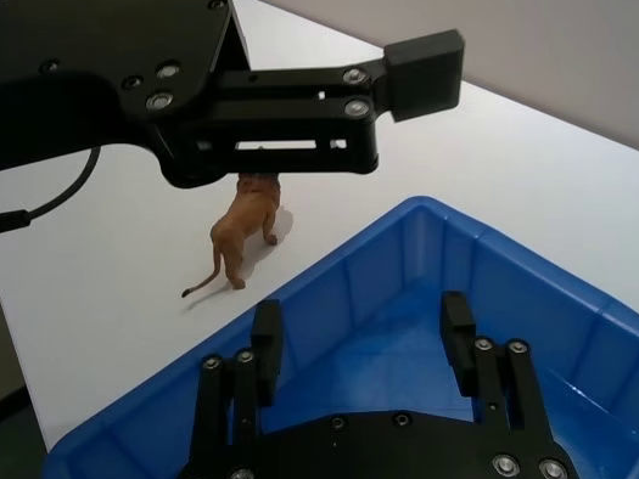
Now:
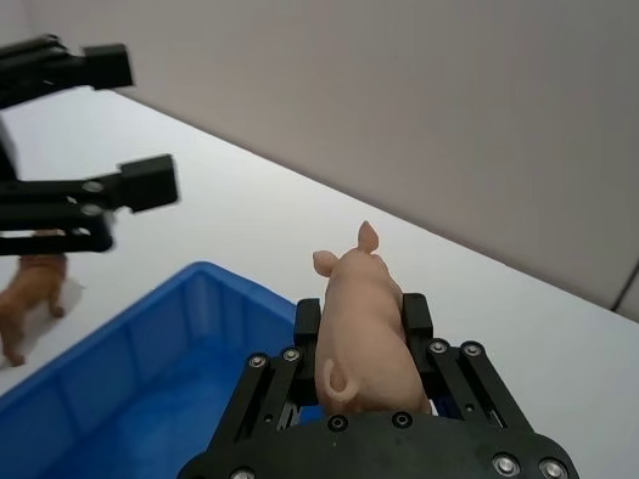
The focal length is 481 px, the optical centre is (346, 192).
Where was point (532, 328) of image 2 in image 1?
out of view
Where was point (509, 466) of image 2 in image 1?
on the gripper
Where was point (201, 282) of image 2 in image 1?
[421, 219]
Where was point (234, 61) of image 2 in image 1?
out of view
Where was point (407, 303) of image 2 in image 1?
on the gripper
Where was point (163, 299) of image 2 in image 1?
[381, 236]
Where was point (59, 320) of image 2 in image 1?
[272, 247]
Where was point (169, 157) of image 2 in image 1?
[451, 32]
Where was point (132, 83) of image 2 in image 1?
out of view
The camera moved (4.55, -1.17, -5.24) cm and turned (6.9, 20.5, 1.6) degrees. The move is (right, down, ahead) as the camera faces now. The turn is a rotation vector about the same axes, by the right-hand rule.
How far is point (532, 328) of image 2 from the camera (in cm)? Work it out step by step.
Same point in image 1: out of view, so can't triangulate
Depth ≈ 43.5 cm
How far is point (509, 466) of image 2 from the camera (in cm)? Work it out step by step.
Same point in image 1: it moves with the camera, so can't triangulate
Depth ≈ 10.4 cm
